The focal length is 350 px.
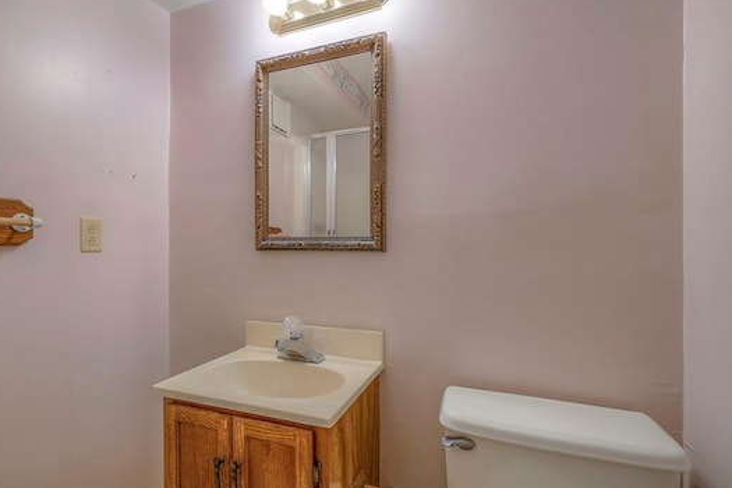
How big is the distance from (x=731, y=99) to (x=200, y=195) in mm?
1543

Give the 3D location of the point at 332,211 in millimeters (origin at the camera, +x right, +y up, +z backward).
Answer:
(-124, 112, -1197)

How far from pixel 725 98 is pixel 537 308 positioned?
1.98 ft

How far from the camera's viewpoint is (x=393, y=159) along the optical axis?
45.0 inches

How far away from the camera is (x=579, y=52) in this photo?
1000 mm

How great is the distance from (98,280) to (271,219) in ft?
2.09

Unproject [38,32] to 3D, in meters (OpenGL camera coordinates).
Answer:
(-0.98, 0.63, -0.96)

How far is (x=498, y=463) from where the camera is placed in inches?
33.2

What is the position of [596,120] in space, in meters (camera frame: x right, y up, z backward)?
(0.61, 0.33, -0.99)

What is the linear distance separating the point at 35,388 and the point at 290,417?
0.82m

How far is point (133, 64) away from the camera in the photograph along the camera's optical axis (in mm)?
1258

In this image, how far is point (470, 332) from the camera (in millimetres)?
1079

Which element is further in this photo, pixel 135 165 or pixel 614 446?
pixel 135 165

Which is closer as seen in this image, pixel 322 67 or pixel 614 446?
pixel 614 446

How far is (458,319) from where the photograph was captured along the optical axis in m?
1.09

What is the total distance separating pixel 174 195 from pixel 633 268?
159cm

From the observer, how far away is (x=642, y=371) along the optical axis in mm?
965

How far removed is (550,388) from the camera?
1020 millimetres

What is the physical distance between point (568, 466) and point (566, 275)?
1.52 feet

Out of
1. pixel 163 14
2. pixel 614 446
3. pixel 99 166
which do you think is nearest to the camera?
pixel 614 446

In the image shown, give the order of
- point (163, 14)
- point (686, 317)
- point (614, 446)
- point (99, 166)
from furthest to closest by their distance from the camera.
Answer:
point (163, 14) → point (99, 166) → point (686, 317) → point (614, 446)

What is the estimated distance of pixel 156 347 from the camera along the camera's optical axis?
136 centimetres
